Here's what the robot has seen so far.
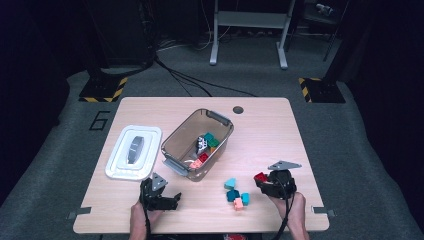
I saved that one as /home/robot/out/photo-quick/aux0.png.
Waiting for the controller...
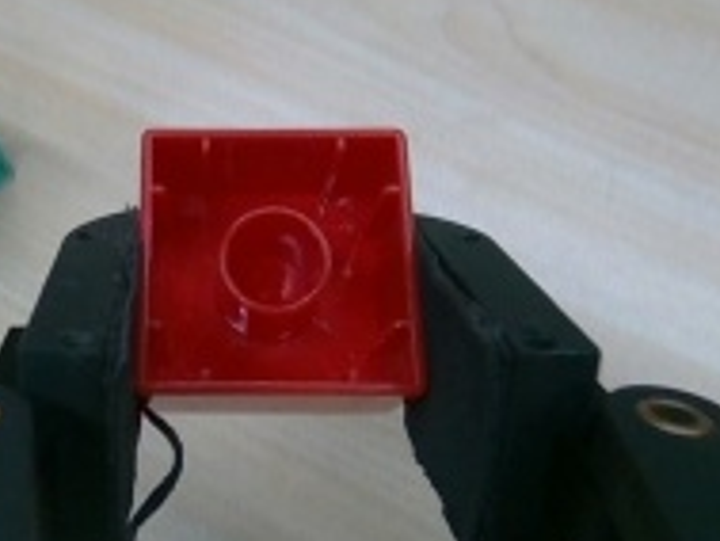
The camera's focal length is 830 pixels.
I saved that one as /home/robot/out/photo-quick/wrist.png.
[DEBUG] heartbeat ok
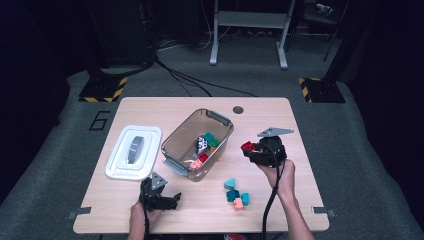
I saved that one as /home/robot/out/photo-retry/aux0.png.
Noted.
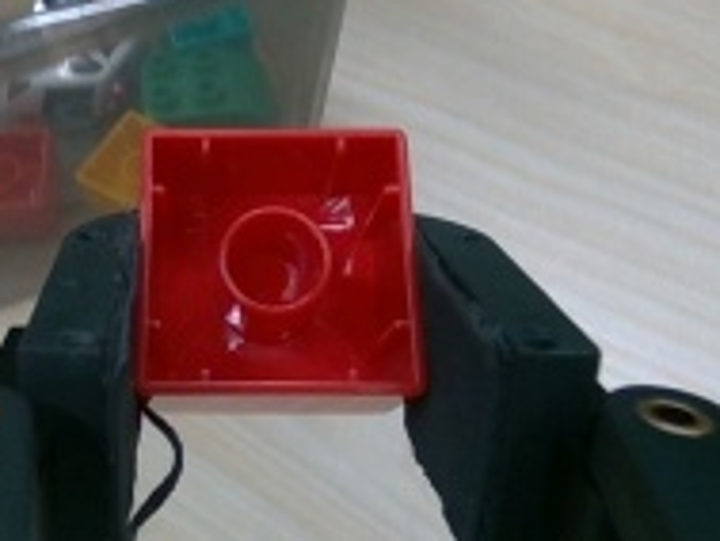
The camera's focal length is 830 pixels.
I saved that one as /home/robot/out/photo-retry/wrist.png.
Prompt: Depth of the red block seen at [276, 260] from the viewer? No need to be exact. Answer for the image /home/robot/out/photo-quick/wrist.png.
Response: ~10 centimetres

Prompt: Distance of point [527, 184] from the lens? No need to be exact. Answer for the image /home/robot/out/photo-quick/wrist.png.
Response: ~19 centimetres

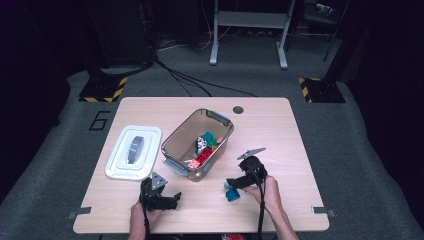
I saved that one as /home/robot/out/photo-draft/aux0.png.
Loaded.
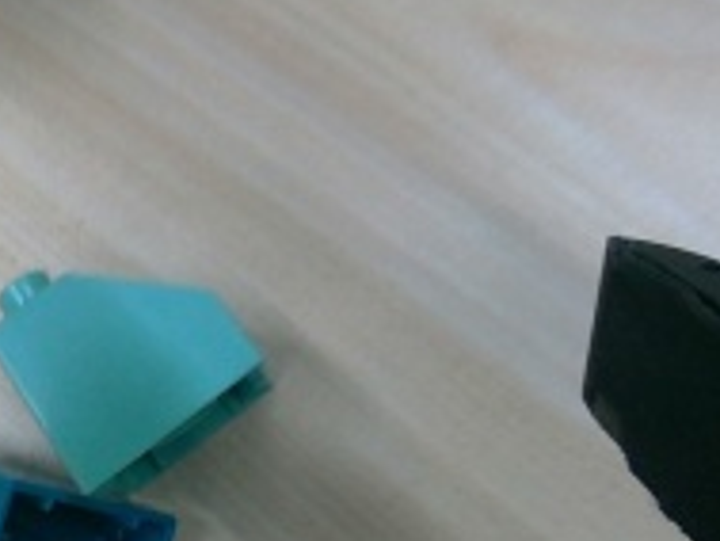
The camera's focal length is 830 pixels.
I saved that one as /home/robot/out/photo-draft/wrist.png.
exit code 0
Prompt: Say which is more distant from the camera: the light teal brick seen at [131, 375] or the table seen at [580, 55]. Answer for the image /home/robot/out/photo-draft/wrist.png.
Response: The table

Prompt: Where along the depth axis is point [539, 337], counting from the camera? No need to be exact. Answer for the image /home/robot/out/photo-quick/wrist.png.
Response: ~8 centimetres

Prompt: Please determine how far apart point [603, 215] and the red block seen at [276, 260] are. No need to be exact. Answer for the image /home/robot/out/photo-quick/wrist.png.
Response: ~11 centimetres

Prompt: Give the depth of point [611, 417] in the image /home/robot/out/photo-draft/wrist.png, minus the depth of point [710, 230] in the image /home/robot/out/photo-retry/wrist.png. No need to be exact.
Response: -20 centimetres

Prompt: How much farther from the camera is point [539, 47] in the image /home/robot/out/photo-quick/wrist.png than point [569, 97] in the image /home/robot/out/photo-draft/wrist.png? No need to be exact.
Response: 4 centimetres

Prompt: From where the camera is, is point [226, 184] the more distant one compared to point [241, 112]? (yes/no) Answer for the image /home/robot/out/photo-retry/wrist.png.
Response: No

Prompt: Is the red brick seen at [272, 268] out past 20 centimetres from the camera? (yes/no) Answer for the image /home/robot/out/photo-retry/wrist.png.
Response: No

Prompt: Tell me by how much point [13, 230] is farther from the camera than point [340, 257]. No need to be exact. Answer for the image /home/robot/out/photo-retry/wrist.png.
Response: ~12 centimetres

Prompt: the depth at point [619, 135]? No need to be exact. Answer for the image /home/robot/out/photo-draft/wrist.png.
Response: ~16 centimetres

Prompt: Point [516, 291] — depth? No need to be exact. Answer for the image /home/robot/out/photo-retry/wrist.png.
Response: ~9 centimetres

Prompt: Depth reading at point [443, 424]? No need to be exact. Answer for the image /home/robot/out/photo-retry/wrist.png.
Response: ~9 centimetres

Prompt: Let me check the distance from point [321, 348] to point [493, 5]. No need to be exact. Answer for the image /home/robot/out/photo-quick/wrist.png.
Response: ~14 centimetres

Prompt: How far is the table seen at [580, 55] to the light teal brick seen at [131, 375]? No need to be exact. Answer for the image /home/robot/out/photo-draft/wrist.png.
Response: ~11 centimetres

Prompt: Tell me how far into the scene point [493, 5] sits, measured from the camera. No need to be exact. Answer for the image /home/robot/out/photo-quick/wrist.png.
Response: ~21 centimetres

